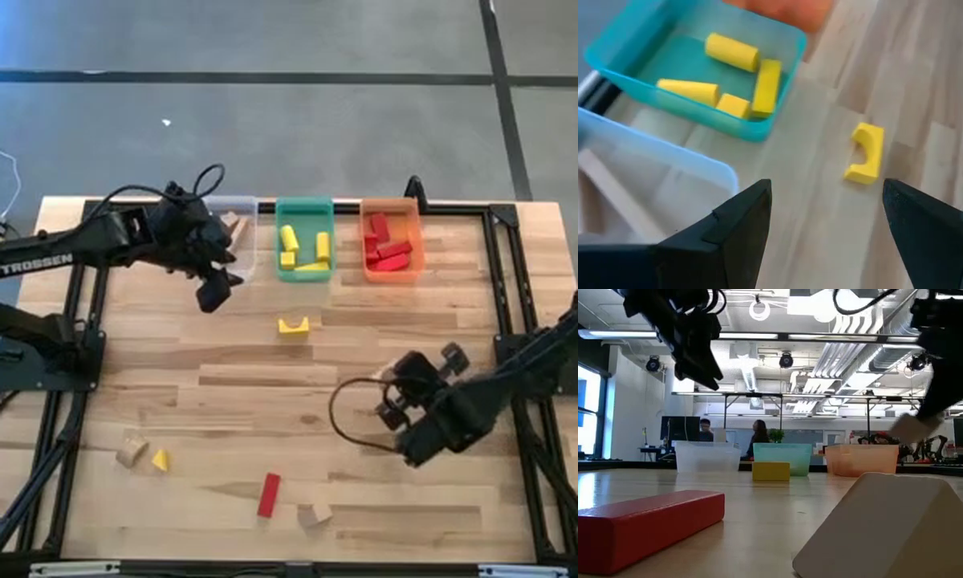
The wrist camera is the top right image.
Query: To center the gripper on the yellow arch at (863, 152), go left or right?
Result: right
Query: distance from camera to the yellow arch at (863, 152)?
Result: It's roughly 0.306 m from the lens.
